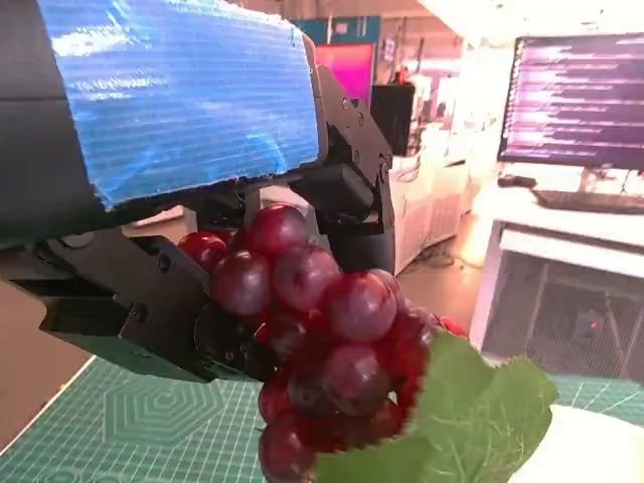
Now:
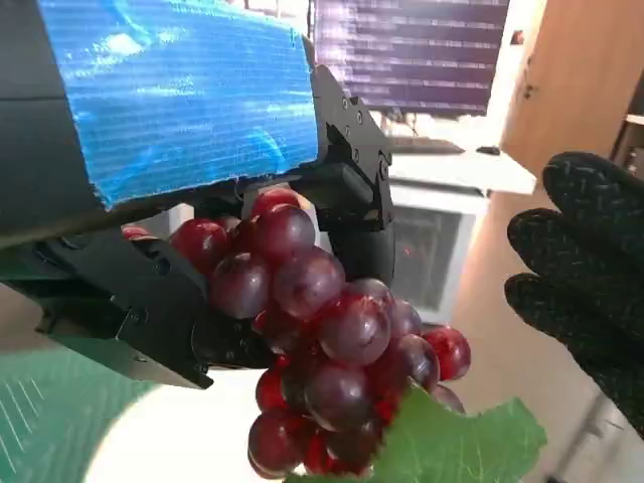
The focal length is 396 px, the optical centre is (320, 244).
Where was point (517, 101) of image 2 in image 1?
out of view
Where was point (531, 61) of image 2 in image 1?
out of view
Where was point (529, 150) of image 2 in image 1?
out of view
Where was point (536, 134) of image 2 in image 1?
out of view
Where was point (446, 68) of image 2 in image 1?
out of view
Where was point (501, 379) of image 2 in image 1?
out of view
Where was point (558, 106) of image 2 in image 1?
out of view
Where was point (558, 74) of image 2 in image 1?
out of view
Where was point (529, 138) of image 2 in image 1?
out of view
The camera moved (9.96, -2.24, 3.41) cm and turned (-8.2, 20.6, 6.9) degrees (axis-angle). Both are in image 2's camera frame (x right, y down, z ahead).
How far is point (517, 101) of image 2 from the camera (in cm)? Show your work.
In image 1: out of view, so can't triangulate
Estimated depth ≈ 320.0 cm
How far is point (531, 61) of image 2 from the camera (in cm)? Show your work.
In image 1: out of view, so can't triangulate
Estimated depth ≈ 303.4 cm
